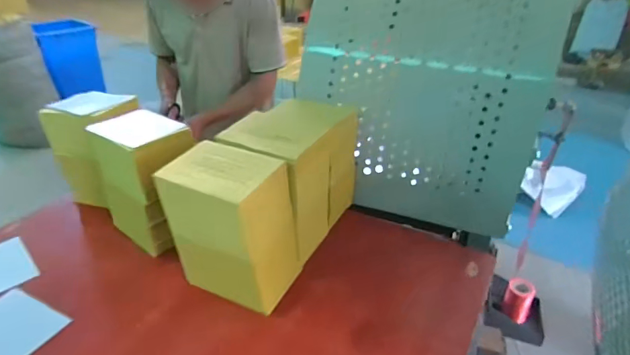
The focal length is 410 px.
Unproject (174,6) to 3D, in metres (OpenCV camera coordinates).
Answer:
(-0.393, -0.477, 1.142)

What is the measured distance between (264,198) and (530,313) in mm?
1290

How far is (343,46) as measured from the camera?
79.9cm

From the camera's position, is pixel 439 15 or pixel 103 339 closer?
pixel 103 339

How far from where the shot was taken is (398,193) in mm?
851

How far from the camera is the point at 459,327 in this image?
61.9 cm

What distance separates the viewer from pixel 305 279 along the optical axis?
2.290 feet

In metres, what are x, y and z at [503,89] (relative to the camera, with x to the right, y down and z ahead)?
(0.330, -0.154, 0.717)

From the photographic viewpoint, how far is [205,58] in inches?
47.42

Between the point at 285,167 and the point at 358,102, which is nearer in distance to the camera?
the point at 285,167

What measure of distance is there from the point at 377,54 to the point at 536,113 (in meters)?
0.303

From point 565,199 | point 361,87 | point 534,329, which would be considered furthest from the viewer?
point 565,199

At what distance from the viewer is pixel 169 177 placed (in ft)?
1.919

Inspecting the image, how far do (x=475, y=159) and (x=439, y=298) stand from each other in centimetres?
26.1

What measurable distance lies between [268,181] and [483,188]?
1.351 feet

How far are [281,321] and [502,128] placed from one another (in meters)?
0.504

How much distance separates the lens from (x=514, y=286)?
4.790ft

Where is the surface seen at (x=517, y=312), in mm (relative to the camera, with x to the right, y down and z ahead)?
(724, 484, 1463)

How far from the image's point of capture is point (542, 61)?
69.4 cm

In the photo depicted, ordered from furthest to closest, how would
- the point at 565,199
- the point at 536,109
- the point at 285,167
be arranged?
the point at 565,199
the point at 536,109
the point at 285,167

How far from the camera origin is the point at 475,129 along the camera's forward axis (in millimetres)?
740

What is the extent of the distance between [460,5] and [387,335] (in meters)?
0.562

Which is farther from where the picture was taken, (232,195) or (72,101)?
(72,101)
